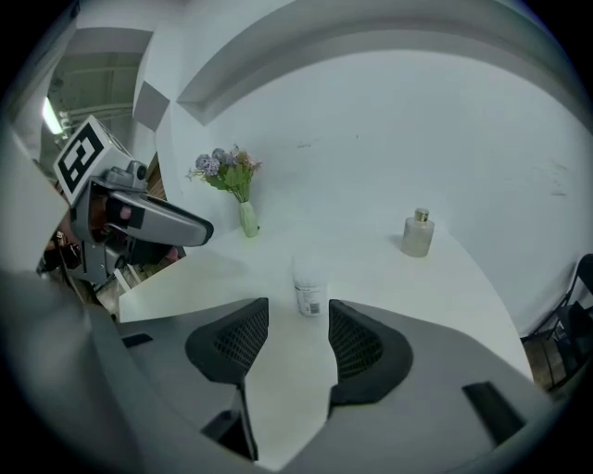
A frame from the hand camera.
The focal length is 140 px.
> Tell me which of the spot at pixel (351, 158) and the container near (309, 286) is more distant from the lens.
spot at pixel (351, 158)
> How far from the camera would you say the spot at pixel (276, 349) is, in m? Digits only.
0.154
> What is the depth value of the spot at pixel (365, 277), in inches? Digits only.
9.8
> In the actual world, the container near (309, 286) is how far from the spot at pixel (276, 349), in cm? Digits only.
9.9
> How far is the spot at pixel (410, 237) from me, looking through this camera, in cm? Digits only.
26.2
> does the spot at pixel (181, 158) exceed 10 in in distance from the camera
yes
